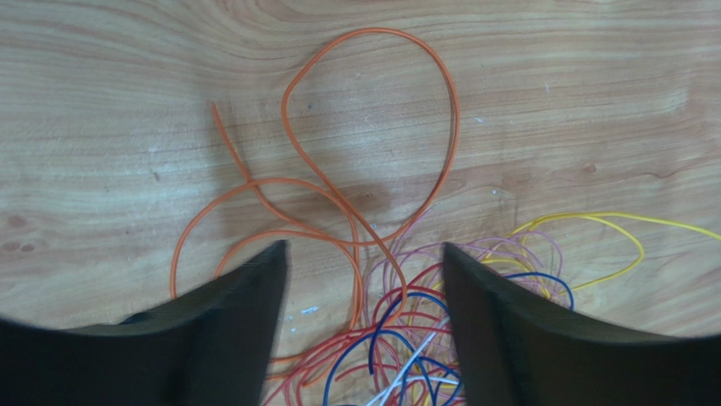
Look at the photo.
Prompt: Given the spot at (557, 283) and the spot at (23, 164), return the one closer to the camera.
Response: The spot at (23, 164)

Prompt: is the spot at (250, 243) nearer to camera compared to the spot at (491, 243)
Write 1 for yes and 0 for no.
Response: 1

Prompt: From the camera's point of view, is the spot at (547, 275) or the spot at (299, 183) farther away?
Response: The spot at (547, 275)

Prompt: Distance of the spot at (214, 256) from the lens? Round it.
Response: 7 inches

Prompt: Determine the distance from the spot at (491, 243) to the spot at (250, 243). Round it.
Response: 5 inches

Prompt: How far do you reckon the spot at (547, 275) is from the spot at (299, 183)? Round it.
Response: 6 inches

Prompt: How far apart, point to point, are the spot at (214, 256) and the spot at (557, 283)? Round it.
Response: 8 inches

